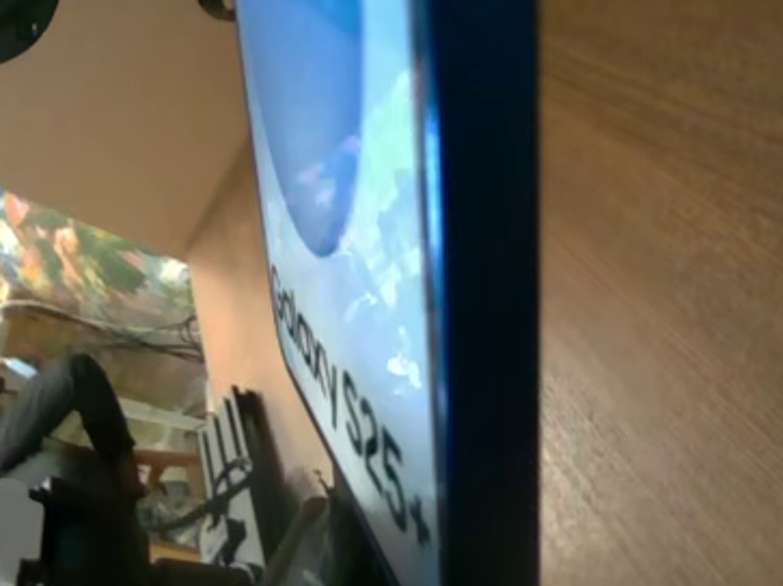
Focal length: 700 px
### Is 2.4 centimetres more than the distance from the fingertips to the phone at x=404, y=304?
No

